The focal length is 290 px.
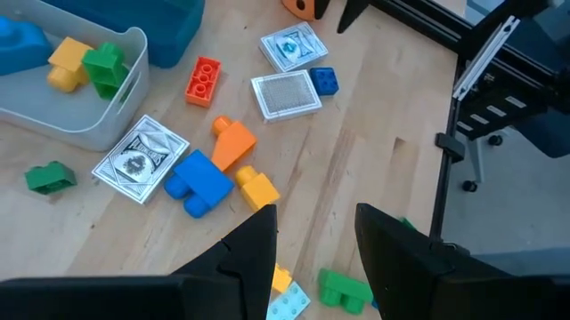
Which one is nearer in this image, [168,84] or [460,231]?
[168,84]

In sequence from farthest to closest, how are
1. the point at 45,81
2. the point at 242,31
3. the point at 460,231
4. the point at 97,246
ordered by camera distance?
the point at 460,231
the point at 242,31
the point at 45,81
the point at 97,246

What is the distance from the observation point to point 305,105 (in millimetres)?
419

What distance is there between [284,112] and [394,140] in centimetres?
19.3

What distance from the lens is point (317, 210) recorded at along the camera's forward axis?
0.40 meters

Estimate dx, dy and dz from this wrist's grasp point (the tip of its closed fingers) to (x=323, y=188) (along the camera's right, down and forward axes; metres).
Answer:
(0.041, 0.016, 0.299)

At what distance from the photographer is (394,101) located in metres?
0.49

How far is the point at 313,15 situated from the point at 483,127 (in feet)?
1.75

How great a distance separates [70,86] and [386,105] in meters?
0.45

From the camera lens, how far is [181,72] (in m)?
0.40

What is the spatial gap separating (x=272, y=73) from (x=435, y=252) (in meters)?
0.41

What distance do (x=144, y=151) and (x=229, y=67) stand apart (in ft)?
0.57

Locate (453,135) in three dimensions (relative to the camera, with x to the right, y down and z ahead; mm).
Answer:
(294, -49, 506)

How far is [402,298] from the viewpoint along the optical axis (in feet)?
0.23

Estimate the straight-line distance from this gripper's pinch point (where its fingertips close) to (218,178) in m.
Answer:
0.25

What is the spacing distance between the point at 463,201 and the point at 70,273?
1701 mm

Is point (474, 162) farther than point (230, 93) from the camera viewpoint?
Yes

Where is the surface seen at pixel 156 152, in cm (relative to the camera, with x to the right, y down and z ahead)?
(-15.6, -1.3, 34.2)

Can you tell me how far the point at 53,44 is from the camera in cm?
35.3

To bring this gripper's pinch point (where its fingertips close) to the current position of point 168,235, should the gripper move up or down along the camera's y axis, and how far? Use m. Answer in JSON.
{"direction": "down", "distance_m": 0.065}

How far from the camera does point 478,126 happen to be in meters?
0.72

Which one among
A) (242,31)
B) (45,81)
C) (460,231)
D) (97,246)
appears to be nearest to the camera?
(97,246)

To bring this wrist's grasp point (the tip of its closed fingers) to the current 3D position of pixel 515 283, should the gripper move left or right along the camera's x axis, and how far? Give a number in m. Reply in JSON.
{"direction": "right", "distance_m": 0.021}

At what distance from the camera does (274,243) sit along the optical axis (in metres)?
0.09

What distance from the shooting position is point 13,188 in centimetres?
30.7

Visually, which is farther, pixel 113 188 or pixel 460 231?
pixel 460 231

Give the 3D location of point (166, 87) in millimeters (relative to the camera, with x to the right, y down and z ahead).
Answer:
(-164, -102, 388)
